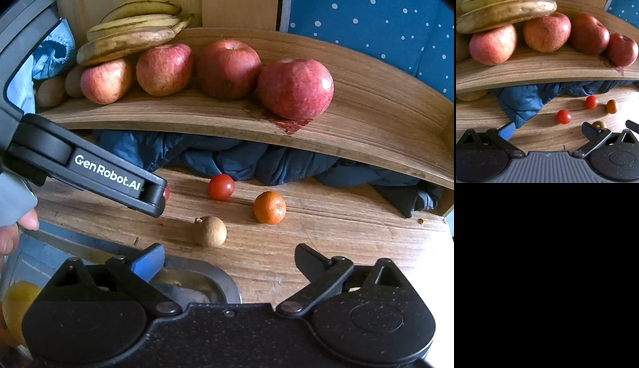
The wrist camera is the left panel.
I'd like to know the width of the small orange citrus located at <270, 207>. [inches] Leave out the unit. 1.2
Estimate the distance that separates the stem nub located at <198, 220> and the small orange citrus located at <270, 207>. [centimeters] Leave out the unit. 6.2
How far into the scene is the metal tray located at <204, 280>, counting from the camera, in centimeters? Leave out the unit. 15.4
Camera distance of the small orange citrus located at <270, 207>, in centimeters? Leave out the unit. 18.3
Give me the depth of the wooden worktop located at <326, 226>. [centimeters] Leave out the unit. 19.6
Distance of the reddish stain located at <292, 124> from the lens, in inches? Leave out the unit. 7.2
